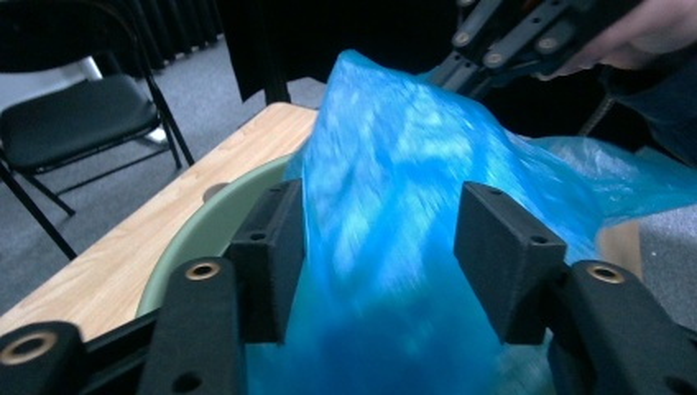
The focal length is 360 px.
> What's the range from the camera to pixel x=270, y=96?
The camera is 155 cm from pixel x=270, y=96.
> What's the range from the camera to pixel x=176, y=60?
The camera is 224 cm from pixel x=176, y=60.
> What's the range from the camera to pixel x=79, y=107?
The camera is 102 cm from pixel x=79, y=107.
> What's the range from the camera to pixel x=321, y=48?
The camera is 143 cm from pixel x=321, y=48.
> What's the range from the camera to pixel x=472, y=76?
The camera is 19 cm from pixel x=472, y=76.
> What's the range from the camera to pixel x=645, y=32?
The camera is 19 cm from pixel x=645, y=32.
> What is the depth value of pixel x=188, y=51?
It's 226 cm away.
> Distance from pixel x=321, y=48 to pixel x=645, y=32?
That's roughly 137 cm.
